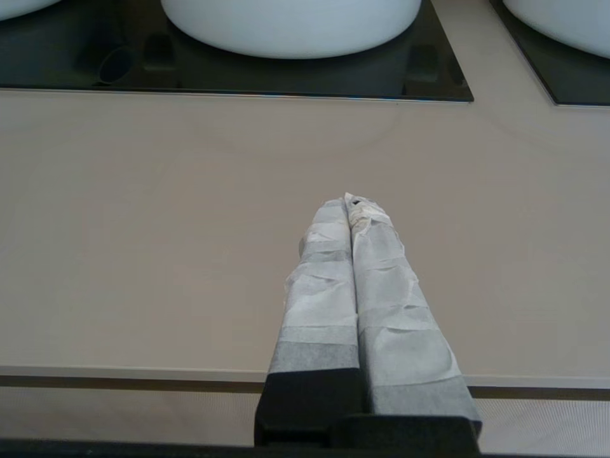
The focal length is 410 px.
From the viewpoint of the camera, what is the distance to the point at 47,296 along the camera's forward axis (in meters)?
0.234

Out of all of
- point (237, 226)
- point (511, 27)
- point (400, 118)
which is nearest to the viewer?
point (237, 226)

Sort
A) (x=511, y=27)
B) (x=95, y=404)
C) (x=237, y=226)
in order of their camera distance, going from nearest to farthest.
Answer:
(x=95, y=404)
(x=237, y=226)
(x=511, y=27)

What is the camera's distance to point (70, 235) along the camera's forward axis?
0.263m

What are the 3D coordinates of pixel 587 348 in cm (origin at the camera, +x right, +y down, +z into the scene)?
(15.2, 6.4, 21.3)

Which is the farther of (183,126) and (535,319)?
(183,126)

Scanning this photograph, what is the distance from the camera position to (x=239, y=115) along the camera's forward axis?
13.49 inches

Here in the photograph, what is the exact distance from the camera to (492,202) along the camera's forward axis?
0.920ft

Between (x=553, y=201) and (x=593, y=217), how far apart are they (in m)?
0.027

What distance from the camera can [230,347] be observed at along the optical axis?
8.43 inches

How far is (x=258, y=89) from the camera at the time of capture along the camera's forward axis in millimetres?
366

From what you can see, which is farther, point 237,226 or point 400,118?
point 400,118

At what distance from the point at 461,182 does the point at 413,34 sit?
0.222 metres

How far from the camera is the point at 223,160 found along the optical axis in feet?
1.006

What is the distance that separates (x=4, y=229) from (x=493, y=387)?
0.305m

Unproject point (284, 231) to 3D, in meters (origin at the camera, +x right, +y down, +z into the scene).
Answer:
(-0.013, 0.002, 0.264)

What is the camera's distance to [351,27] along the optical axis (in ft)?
1.245

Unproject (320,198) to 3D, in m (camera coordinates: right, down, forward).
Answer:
(0.011, -0.021, 0.285)

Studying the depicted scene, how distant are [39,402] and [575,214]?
342mm

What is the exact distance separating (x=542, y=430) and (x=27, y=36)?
1.841 feet

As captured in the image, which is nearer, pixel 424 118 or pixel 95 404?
pixel 95 404

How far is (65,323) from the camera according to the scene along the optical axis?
0.224m

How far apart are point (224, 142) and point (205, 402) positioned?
192 mm
